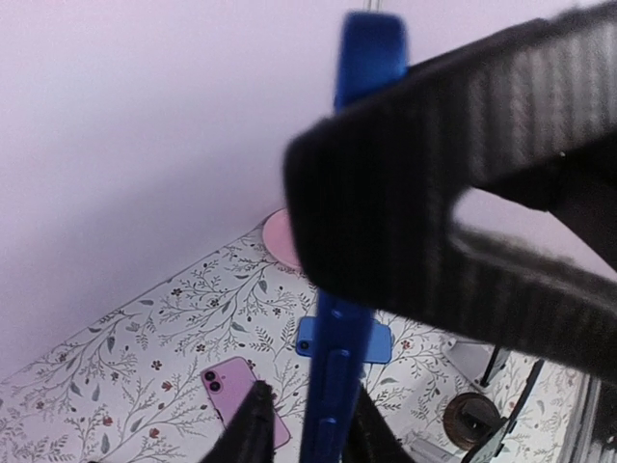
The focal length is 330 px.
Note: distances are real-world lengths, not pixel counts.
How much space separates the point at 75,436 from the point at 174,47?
55.7 cm

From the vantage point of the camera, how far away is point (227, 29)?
42.0 centimetres

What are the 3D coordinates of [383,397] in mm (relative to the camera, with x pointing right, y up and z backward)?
(110, -240, -412)

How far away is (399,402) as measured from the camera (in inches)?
15.95

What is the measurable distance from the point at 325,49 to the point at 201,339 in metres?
0.574

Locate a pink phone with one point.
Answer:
[240, 395]

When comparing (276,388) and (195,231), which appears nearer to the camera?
(276,388)

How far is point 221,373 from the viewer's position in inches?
16.70

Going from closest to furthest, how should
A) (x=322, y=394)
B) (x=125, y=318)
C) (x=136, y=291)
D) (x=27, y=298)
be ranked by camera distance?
(x=322, y=394) < (x=27, y=298) < (x=125, y=318) < (x=136, y=291)

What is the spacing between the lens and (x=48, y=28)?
24.3 centimetres

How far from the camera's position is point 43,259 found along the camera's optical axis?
0.361 metres

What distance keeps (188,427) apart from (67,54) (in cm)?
48.9

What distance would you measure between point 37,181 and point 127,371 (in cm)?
29.9

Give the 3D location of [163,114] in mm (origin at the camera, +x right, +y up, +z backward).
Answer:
(-201, 160, -418)

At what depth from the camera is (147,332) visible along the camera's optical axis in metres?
0.471

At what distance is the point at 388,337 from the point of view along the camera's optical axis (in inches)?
19.16

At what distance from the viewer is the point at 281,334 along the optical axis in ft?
1.613

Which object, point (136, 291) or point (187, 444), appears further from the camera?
point (136, 291)
